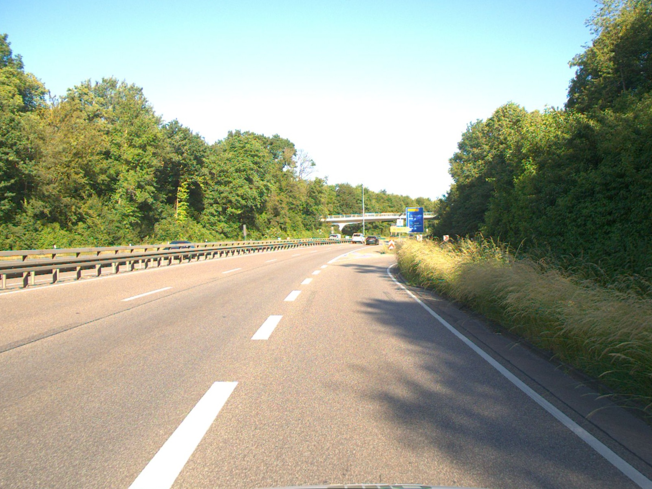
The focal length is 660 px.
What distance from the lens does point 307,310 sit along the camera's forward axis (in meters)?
13.8

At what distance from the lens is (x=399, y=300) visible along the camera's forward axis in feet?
53.3

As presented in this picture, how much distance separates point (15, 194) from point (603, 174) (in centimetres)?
6110

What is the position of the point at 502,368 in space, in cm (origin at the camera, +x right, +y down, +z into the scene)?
(212, 141, 784)

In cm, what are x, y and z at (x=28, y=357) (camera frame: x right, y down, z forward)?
(-373, 135, 837)

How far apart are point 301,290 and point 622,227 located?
28.1 ft

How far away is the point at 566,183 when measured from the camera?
67.9 feet

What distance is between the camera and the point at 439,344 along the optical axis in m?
9.51

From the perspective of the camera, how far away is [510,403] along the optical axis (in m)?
6.24

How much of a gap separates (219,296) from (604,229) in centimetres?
988

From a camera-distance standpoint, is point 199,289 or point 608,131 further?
point 199,289

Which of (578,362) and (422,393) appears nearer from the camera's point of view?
(422,393)

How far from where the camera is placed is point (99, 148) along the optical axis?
80188 millimetres

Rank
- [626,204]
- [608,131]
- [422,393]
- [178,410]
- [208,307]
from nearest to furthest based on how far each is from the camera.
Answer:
[178,410] < [422,393] < [208,307] < [626,204] < [608,131]

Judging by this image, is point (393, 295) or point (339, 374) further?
point (393, 295)

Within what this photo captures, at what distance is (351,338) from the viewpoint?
10.0m

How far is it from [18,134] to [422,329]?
53.4m

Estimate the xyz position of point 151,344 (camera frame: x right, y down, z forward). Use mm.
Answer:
(-2449, 1338, 9326)

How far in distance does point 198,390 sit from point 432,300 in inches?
415

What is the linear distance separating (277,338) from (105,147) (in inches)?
2941

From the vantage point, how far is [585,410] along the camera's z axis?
5.88m

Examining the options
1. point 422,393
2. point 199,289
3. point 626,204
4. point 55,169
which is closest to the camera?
point 422,393

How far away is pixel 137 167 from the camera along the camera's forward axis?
79.2 m
